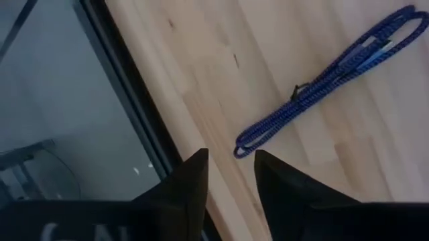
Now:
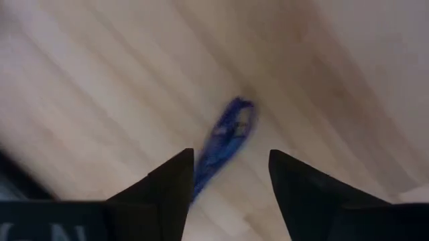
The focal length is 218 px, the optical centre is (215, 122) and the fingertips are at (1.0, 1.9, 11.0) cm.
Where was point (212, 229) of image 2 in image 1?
[300, 155]
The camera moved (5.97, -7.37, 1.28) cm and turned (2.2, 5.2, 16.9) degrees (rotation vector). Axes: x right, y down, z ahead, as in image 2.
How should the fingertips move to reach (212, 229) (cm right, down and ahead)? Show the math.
In image 1: (300, 155)
Lens distortion: small
Corrected for the turn = (300, 155) rotated by (-2.2, -5.2, -16.9) degrees = (285, 140)
Disparity in y = 140 − 229 = -89 px
Pixels from centre = 140 − 122 = 18 px
Depth = (focal length × move down − pixels from centre × move ahead) ÷ disparity = (218 × (-7.37) − 18 × 1.28) ÷ (-89) = (-1606.66 − 23.04) ÷ (-89) = -1629.7 ÷ (-89) = 18.3 cm
Right of the camera = (x − centre x) × depth ÷ focal length = (212 − 215) × 18.3 ÷ 218 = -0.3 cm
Down from the camera = (y − centre y) × depth ÷ focal length = (229 − 122) × 18.3 ÷ 218 = 9.0 cm
Offset = (right, down, depth) − fingertips = (-0.3, 9.0, 18.3) − (1.0, 1.9, 11.0) = (-1.3, 7.1, 7.3) cm
Between the fingers? no
